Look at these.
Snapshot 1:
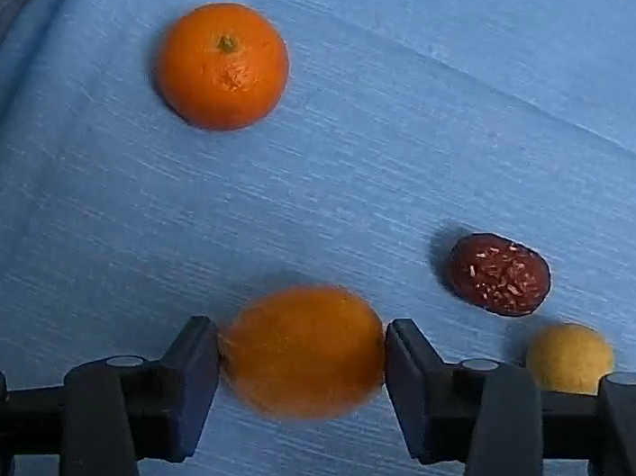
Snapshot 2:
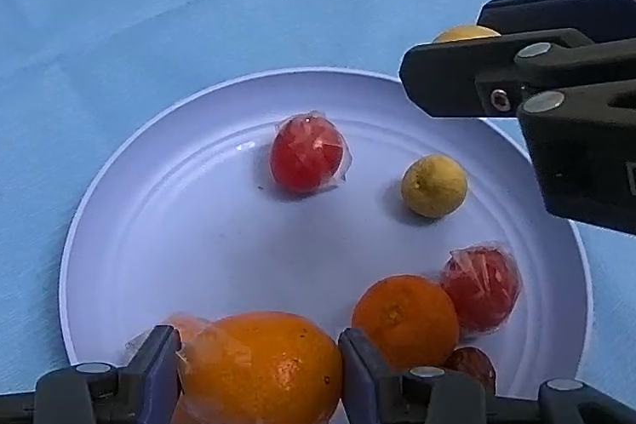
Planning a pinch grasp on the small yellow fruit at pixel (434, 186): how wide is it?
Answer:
2.9 centimetres
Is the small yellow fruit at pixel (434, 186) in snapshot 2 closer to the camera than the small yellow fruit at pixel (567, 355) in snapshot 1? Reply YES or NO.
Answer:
NO
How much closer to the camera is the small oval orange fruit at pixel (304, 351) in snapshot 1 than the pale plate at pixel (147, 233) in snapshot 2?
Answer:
11.9 centimetres
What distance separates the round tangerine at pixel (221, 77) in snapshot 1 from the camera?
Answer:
18.8 centimetres
